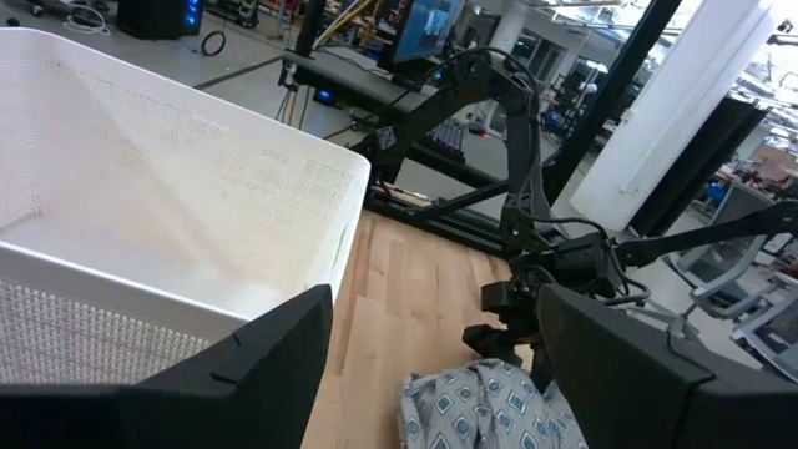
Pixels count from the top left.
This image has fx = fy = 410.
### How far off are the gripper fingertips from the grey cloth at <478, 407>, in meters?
Approx. 0.321 meters

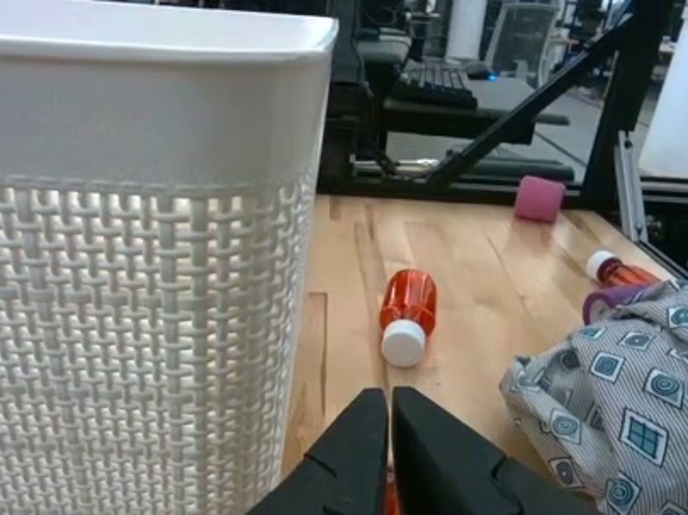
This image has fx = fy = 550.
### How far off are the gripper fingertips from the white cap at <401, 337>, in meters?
Approx. 0.271 meters

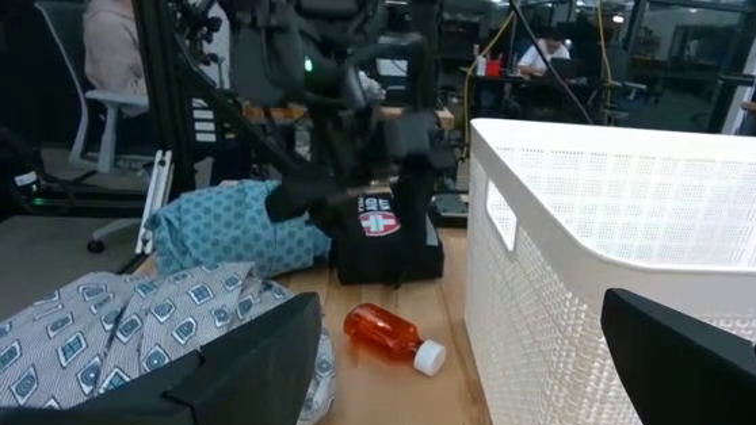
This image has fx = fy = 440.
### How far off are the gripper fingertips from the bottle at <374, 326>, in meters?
Approx. 0.337 meters

